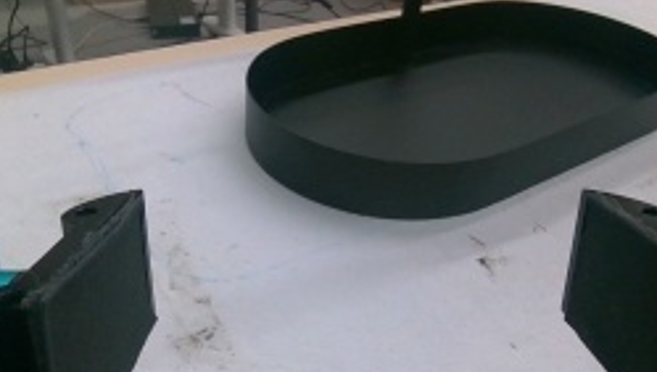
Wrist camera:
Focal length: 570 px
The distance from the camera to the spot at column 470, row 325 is 213 mm.
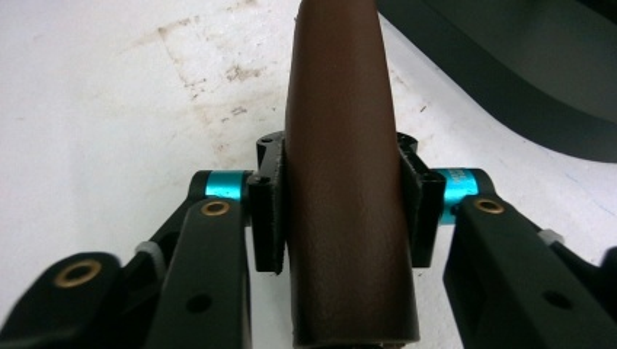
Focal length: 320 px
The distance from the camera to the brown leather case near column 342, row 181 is 84 mm.
